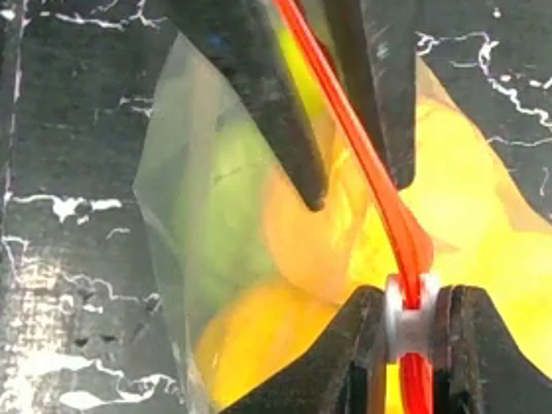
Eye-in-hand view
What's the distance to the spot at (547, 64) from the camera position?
Around 39.6 cm.

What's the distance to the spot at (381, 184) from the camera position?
14.7 cm.

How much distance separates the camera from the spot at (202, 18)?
The spot at (202, 18) sits about 12.0 cm away.

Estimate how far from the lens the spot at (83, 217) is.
It's about 37.9 cm away.

